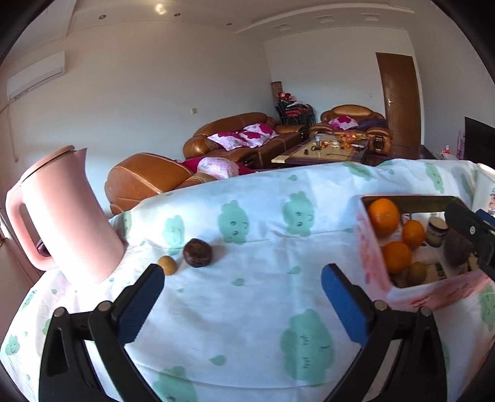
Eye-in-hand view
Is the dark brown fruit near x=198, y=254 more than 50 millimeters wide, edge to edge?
Nope
